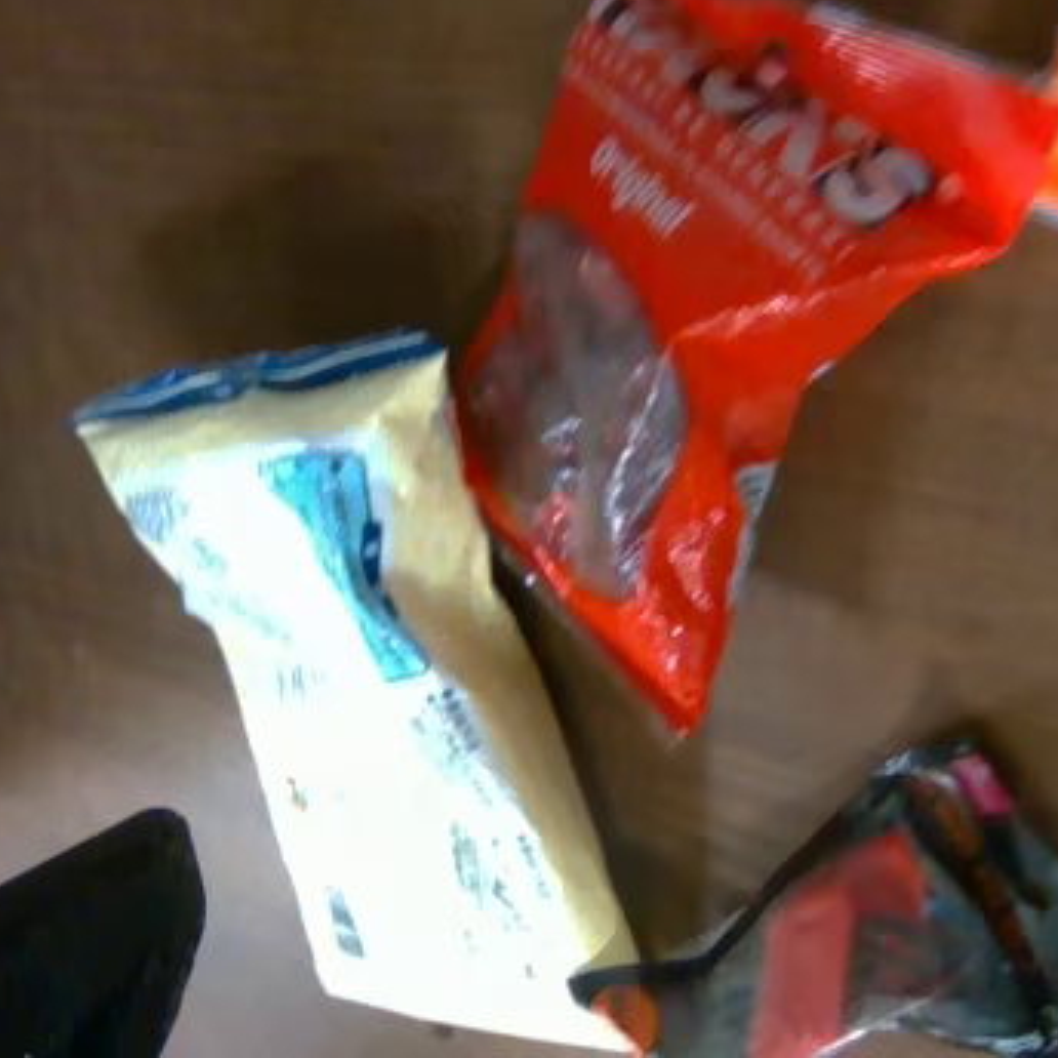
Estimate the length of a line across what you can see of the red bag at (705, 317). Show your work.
Physical size ≈ 14.1 cm
Endpoints: (566, 606), (851, 16)
Size in the image = √((851 − 566)² + (606 − 16)²) = 655 px
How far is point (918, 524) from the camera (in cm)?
23.2
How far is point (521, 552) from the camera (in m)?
0.256
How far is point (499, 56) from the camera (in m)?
0.258
